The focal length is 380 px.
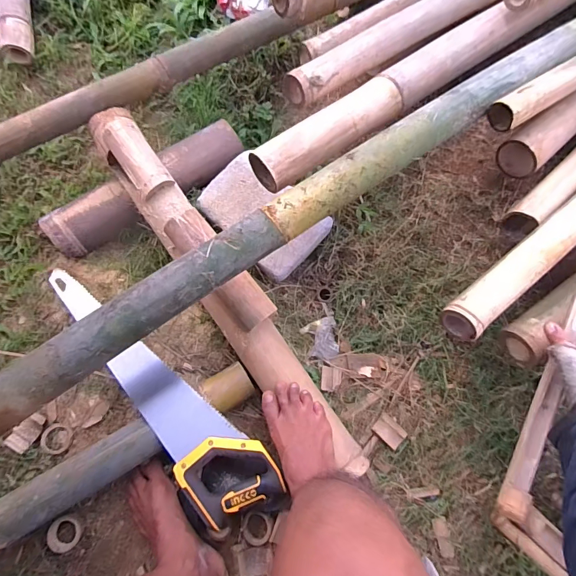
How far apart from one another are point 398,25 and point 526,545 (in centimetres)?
96.8

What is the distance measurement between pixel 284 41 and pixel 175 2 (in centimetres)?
29.1

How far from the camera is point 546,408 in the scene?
585 millimetres

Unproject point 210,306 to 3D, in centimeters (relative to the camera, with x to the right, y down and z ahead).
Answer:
(-14.1, 3.4, 70.3)

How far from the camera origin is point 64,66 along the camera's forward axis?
999 mm

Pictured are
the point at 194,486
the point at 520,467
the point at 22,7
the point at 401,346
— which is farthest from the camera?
the point at 22,7

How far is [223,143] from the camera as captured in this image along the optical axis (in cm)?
84.7

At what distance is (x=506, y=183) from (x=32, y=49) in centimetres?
117.7

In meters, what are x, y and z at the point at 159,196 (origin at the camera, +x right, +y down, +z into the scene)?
(-0.244, -0.173, 0.725)

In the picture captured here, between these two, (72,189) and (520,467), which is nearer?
(520,467)

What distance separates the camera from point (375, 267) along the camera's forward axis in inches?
32.82

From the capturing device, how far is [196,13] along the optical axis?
963 mm

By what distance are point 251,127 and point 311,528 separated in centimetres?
87.8

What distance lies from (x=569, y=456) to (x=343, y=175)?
1.610ft

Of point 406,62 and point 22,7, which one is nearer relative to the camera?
point 406,62

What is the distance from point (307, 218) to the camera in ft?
1.84

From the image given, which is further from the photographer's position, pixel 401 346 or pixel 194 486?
pixel 401 346

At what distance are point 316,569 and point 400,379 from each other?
0.60 meters

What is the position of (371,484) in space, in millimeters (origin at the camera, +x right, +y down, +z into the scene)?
(157, 371, 722)

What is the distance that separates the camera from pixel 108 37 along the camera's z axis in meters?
1.00

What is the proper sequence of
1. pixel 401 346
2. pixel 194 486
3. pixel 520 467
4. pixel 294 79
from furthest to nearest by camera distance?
pixel 401 346 > pixel 294 79 > pixel 194 486 > pixel 520 467

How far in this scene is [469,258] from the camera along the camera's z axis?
792 millimetres

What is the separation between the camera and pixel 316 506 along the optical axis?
25.9cm
